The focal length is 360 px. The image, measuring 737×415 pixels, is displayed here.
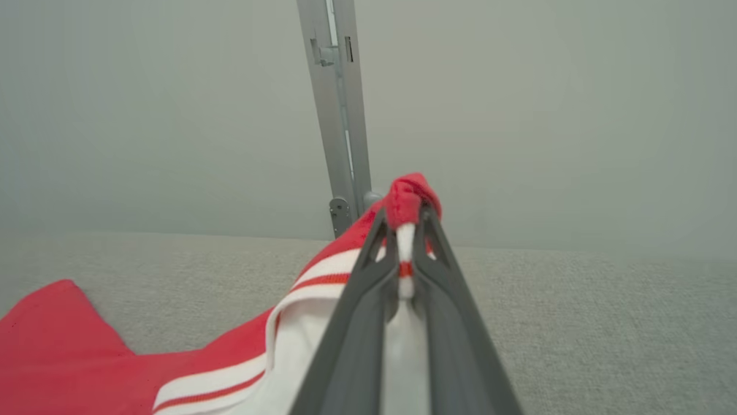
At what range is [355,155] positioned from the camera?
61.0cm

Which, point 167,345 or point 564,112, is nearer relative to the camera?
point 167,345

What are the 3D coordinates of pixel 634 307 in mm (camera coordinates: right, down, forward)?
(203, 77, 264)

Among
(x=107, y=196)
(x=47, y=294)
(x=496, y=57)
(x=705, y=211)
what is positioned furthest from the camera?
(x=107, y=196)

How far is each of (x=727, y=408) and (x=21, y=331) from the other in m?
0.473

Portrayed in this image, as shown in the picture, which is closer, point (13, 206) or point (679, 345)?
point (679, 345)

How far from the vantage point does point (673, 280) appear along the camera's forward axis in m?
0.287

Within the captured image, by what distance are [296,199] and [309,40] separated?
0.923ft

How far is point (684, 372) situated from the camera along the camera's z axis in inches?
8.54

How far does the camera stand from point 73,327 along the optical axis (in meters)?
0.278

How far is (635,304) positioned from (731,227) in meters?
0.474

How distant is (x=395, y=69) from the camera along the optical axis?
0.514m

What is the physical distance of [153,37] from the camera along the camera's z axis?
0.549 metres

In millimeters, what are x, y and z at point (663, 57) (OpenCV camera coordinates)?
(390, -198, 433)

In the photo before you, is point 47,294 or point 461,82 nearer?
point 47,294

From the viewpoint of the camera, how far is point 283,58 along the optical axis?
1.737 feet

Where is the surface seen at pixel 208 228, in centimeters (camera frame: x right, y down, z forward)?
(-31.7, 4.1, 74.4)

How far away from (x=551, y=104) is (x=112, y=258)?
57.1cm

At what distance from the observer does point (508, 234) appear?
640 mm

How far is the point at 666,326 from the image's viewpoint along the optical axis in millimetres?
247

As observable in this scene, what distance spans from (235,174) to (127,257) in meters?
0.306

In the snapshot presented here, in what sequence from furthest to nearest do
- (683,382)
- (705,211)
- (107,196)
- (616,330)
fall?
(107,196) → (705,211) → (616,330) → (683,382)

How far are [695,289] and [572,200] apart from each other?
0.317 m
